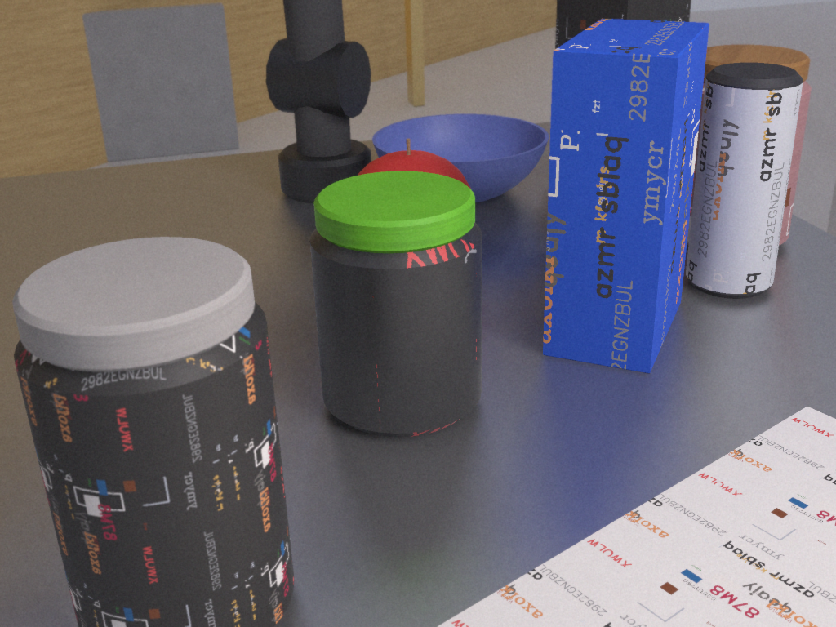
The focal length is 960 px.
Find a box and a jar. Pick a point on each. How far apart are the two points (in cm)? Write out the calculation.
Box: pixel (620, 188), depth ≈ 47.3 cm
Jar: pixel (157, 433), depth ≈ 28.5 cm
Difference in the image plane ≈ 20.2 cm
Depth difference = 47.3 - 28.5 = 18.8 cm
Total distance = √(difference in the image plane² + depth difference²) = √(20.2² + 18.8²) = 27.6 cm
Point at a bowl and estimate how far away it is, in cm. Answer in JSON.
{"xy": [472, 146], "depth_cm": 82.5}
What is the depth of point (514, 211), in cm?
73.9
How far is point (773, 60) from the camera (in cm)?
60.4
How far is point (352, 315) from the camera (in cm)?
43.3
